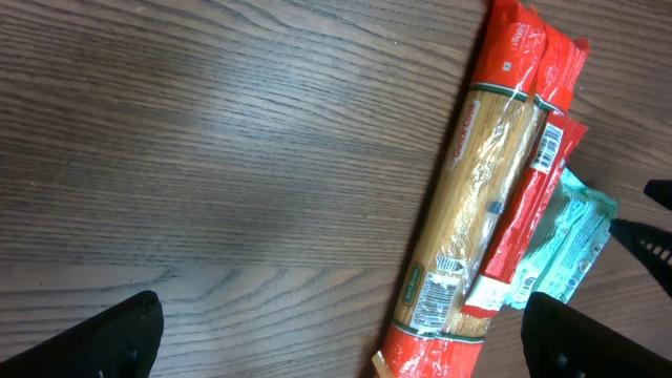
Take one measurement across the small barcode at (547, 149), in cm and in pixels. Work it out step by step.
Physical size ~ 3.2 cm
Opposite edges: (540, 171), (556, 127)
Apparent size = sqrt((556 - 540)**2 + (171 - 127)**2) = 47 px
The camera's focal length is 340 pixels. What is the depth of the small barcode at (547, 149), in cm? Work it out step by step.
Depth = focal length * physical size / apparent size = 340 * 3.2 / 47 = 23.1 cm
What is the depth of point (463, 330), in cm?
26.1
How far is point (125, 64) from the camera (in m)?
0.172
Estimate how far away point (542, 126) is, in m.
0.235
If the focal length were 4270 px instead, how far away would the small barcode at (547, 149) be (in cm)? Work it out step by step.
Depth = focal length * physical size / apparent size = 4270 * 3.2 / 47 = 290.7 cm
